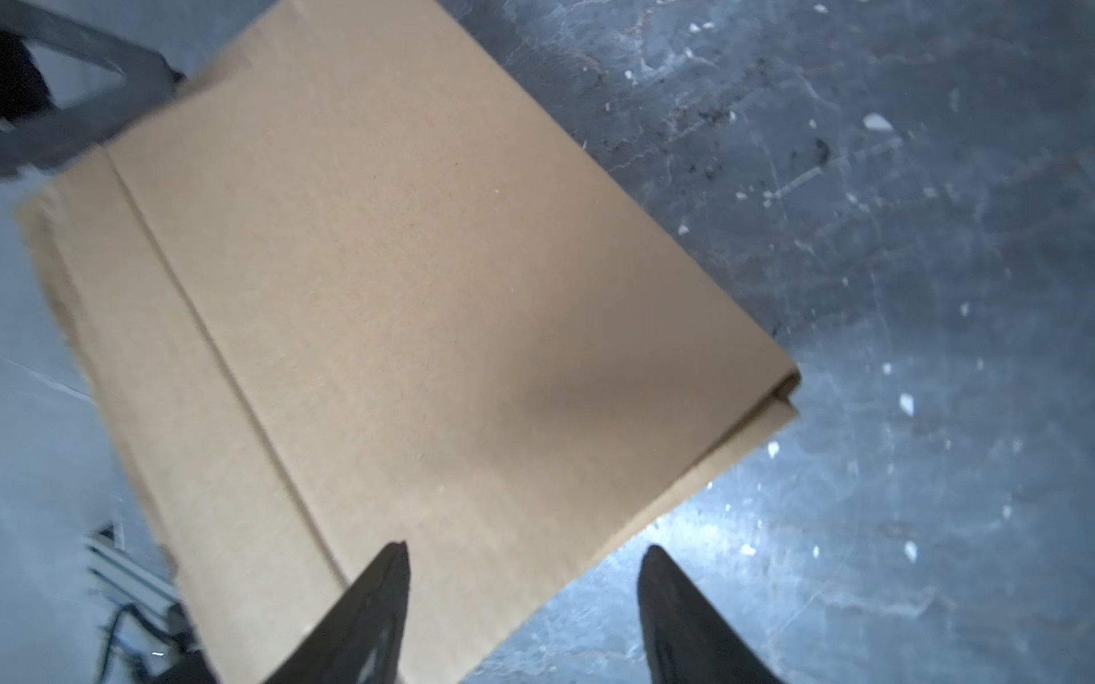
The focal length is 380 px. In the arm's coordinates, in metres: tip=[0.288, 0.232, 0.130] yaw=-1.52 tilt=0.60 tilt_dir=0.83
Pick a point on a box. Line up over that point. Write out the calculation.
Box: at (385, 297)
Spot straight below the gripper: (563, 504)
Gap right in the picture ≈ -0.069 m
Gap up in the picture ≈ 0.064 m
Picture right, in the arm's axes = (cos(yaw), sin(yaw)) = (cos(-1.52), sin(-1.52)) = (0.051, -0.999)
Picture up, in the arm's axes = (-sin(yaw), cos(yaw)) = (0.999, 0.051)
Move = gap right × picture right + gap up × picture up = -0.069 × (0.051, -0.999) + 0.064 × (0.999, 0.051) = (0.060, 0.072) m
Goal = tip + move = (0.288, 0.232) + (0.060, 0.072) = (0.348, 0.304) m
Distance to move = √(0.060² + 0.072²) = 0.094 m
Lined up to begin with (within 0.02 m)? 0.094 ≥ 0.02, so no
